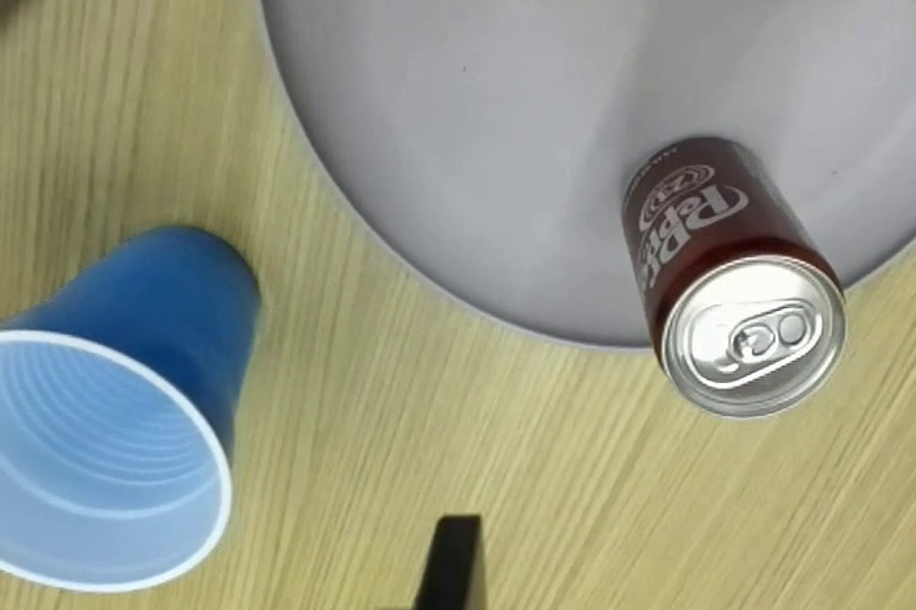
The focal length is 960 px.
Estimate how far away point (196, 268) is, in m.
0.331
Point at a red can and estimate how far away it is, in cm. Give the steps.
Location: (743, 302)
Opposite edges: (651, 330), (801, 226)
Size in pixels = √((801 - 651)² + (330 - 226)²) = 183 px
Physical size ≈ 5.3 cm
Distance from the camera = focal length · physical size / size in pixels = 960 · 5.3 / 183 = 27.8 cm
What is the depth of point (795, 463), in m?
0.432
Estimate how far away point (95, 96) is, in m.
0.333
